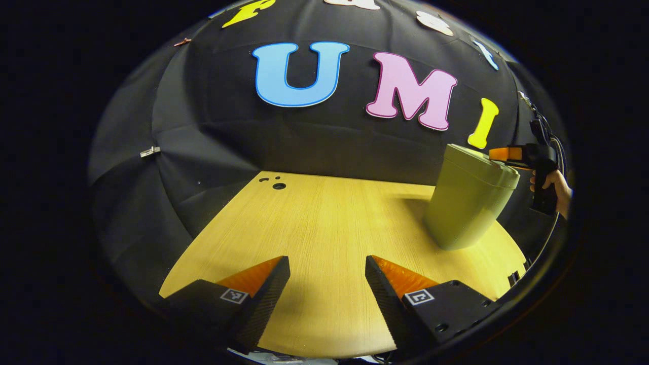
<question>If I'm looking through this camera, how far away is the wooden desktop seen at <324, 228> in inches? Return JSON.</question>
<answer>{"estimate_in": 17.0}</answer>
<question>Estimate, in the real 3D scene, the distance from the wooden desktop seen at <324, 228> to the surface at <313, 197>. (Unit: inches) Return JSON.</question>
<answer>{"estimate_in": 6.5}</answer>
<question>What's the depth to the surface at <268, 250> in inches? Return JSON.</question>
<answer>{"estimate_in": 13.3}</answer>
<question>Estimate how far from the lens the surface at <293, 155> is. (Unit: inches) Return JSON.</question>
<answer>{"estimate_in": 24.7}</answer>
